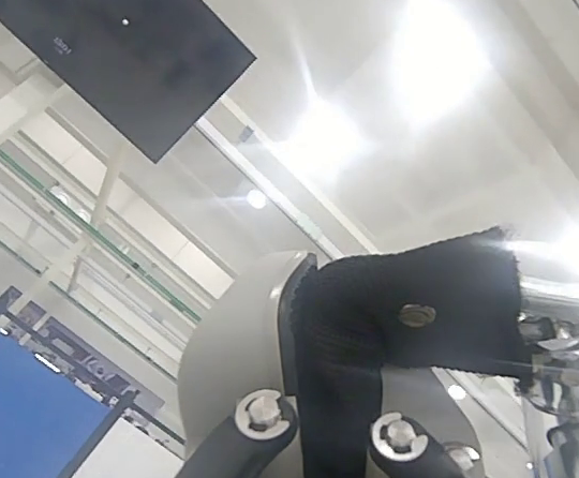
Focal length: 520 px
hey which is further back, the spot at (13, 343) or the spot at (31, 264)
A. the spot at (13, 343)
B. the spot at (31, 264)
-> B
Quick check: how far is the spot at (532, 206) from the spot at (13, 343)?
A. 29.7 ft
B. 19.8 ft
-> B
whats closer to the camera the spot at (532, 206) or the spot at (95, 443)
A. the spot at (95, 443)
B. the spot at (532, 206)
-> A
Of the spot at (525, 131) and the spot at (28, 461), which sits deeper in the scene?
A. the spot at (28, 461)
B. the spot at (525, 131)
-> B
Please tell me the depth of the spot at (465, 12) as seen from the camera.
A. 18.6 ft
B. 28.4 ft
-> A
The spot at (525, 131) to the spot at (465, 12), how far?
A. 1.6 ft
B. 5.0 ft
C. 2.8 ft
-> B
